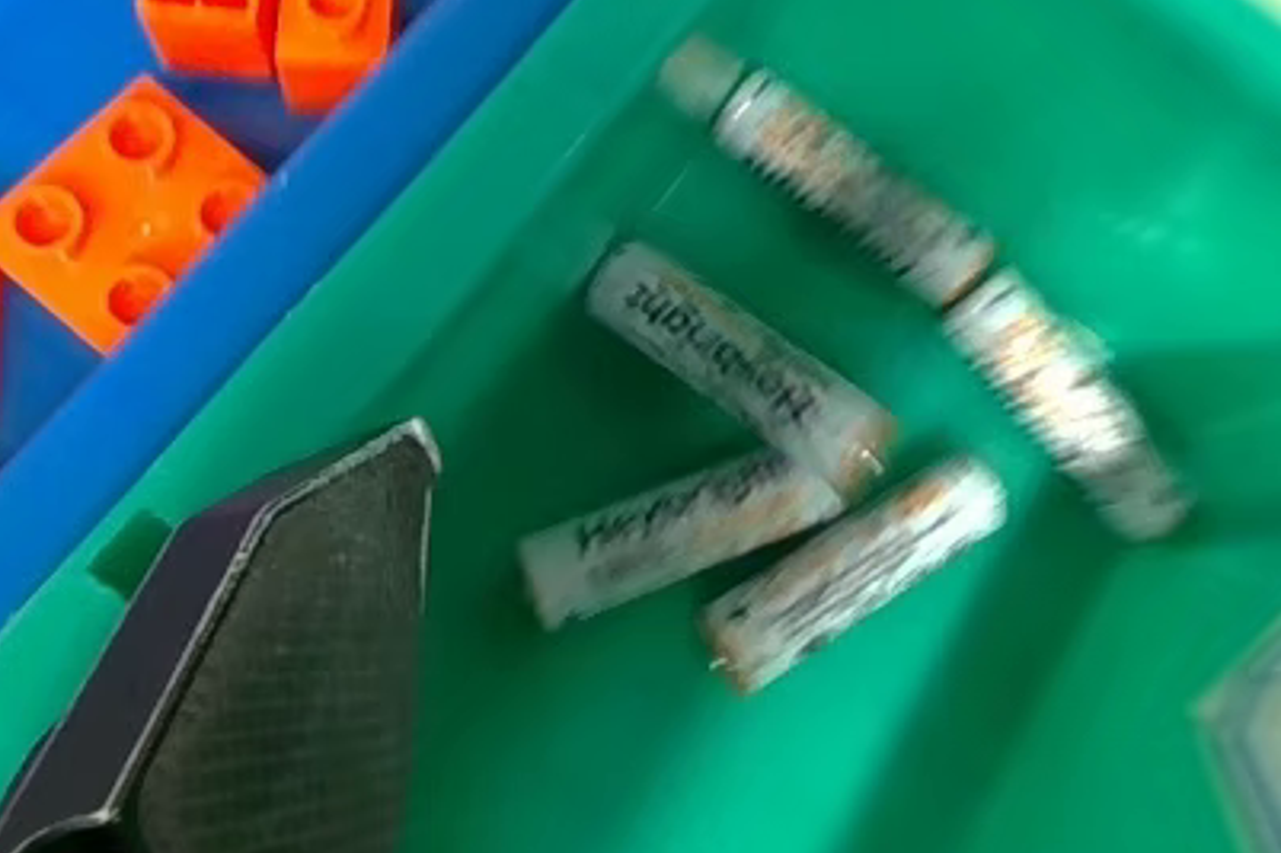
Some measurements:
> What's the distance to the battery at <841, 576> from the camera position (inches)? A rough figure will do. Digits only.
8
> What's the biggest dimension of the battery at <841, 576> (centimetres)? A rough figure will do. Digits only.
5
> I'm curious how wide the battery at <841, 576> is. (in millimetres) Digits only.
14
